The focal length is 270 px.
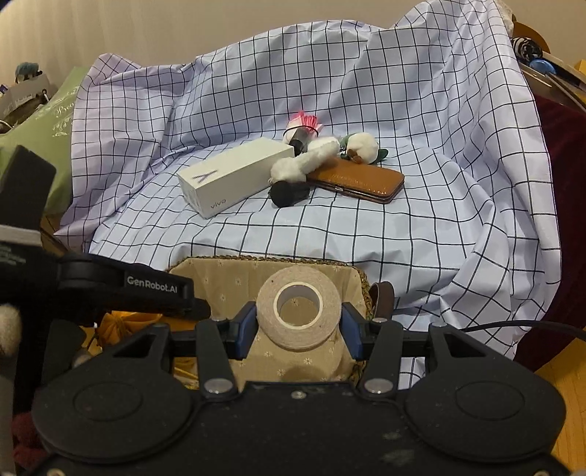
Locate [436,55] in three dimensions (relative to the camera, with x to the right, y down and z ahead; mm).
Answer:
(278, -385, 414)

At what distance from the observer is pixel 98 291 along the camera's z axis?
0.097 m

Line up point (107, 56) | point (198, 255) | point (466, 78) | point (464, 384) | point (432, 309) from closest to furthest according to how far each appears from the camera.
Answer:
point (464, 384), point (432, 309), point (198, 255), point (466, 78), point (107, 56)

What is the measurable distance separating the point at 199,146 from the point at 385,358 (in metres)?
0.672

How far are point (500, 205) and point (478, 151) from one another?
11.0cm

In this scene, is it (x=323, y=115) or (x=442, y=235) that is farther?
(x=323, y=115)

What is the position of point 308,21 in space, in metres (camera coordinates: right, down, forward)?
(0.016, -0.513, 0.480)

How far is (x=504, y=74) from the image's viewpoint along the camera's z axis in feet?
0.854

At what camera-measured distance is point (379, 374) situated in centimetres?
6.0

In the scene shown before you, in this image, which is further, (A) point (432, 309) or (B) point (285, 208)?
(B) point (285, 208)

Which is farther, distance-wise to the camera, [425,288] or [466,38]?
[466,38]

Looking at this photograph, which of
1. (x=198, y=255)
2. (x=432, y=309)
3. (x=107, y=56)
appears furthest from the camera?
(x=107, y=56)

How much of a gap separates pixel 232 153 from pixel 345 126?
0.881 ft

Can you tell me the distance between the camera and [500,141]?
0.878 ft

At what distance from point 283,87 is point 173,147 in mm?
308

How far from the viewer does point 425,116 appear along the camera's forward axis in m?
0.473

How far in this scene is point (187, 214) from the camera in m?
0.400

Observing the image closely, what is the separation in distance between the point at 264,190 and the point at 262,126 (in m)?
0.269

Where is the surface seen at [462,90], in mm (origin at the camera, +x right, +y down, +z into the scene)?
(306, -288, 392)

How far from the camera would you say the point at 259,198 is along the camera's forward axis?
0.417 m

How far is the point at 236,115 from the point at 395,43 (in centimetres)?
39.2

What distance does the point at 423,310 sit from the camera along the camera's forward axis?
0.939 feet

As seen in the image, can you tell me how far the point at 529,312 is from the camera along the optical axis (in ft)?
0.806
